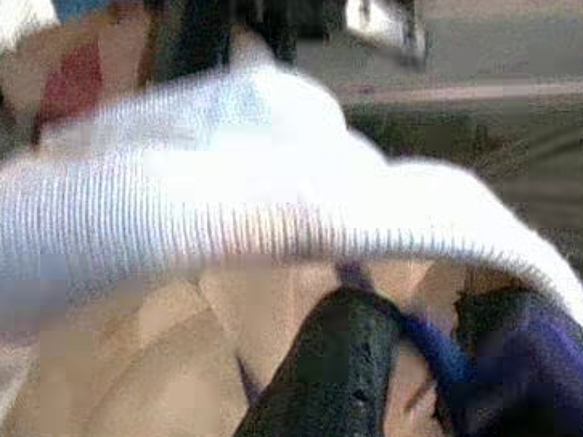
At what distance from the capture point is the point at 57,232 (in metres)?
0.077

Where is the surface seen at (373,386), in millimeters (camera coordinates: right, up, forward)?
(9, -19, 70)

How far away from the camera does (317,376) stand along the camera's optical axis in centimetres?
7.0

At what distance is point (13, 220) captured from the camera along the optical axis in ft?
0.259

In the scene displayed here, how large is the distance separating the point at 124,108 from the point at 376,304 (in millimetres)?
77

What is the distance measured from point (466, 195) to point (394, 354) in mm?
26

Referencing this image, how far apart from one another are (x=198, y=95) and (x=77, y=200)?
5.8cm

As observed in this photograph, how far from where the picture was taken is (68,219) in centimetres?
7.7

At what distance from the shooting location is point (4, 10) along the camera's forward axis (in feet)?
1.043

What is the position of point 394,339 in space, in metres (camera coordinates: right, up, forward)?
(0.013, -0.015, 0.080)

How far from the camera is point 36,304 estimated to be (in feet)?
0.268

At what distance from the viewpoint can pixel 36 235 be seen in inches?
3.08

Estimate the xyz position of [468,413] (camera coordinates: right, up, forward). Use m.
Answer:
(0.022, -0.024, 0.076)

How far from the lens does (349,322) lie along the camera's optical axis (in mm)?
77

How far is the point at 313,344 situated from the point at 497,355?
0.022 metres

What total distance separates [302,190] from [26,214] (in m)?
0.032

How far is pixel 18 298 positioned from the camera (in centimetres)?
8.1
